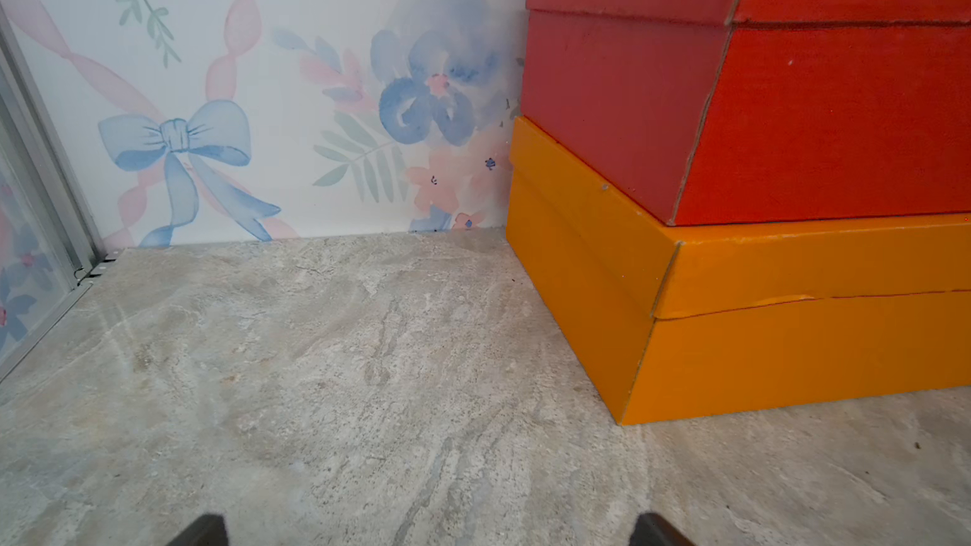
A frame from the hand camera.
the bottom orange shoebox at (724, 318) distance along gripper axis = 12.4 cm
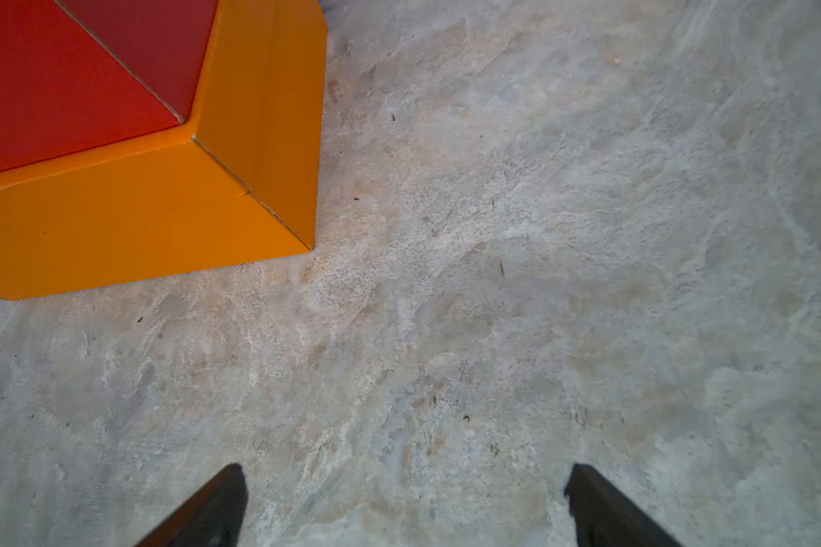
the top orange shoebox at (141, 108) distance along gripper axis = 10.2 cm
